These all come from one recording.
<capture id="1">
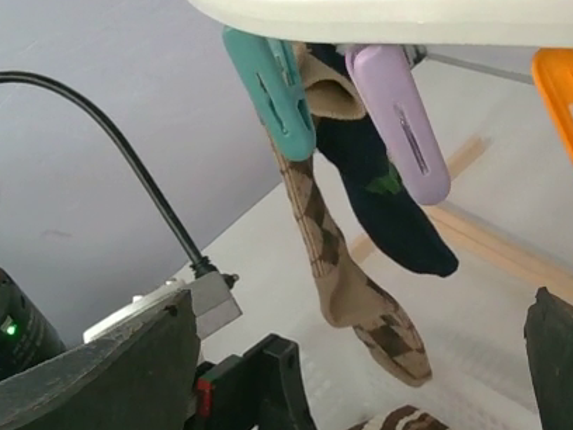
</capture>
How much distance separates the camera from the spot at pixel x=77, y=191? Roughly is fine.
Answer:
The range from the camera to the spot at pixel x=77, y=191 is 0.81 m.
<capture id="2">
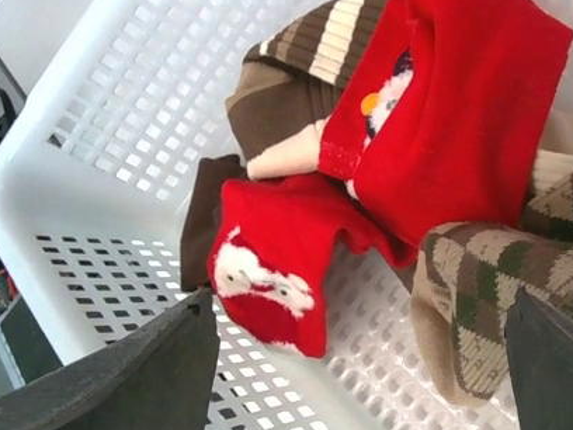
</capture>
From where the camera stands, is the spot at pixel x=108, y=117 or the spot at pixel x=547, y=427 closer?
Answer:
Between the spot at pixel x=547, y=427 and the spot at pixel x=108, y=117, the nearer to the camera turns out to be the spot at pixel x=547, y=427.
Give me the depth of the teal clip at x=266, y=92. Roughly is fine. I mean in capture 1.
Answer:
The camera sees the teal clip at x=266, y=92 at a depth of 0.23 m.
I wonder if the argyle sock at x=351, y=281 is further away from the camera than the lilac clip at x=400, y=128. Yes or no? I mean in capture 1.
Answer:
Yes
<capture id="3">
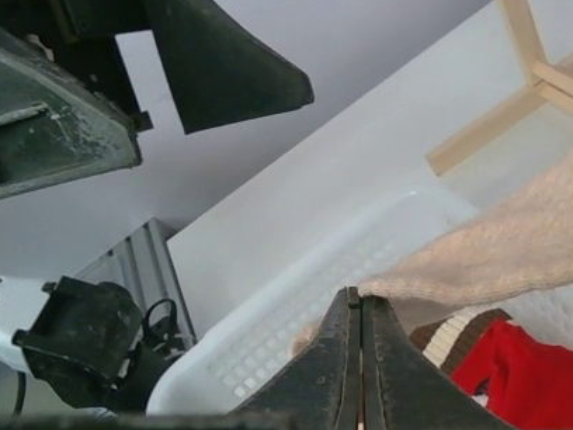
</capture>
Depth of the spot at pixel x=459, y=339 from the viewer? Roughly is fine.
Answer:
In camera coordinates, the spot at pixel x=459, y=339 has a depth of 0.39 m.
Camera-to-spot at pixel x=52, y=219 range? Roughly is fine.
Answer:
The spot at pixel x=52, y=219 appears at a camera distance of 0.81 m.
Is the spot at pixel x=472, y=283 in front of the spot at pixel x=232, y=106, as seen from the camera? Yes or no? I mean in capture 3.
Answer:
Yes
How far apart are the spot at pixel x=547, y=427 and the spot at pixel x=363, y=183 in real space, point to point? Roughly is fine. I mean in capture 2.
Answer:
From the spot at pixel x=547, y=427 to the spot at pixel x=363, y=183 it is 0.16 m.
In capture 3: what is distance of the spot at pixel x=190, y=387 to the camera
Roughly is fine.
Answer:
The spot at pixel x=190, y=387 sits 0.45 m from the camera.
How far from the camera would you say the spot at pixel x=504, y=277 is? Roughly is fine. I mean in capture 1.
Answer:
Along the camera's viewing axis, the spot at pixel x=504, y=277 is 0.61 m out.
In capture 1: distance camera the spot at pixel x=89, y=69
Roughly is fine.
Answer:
By my estimate, the spot at pixel x=89, y=69 is 0.76 m from the camera.
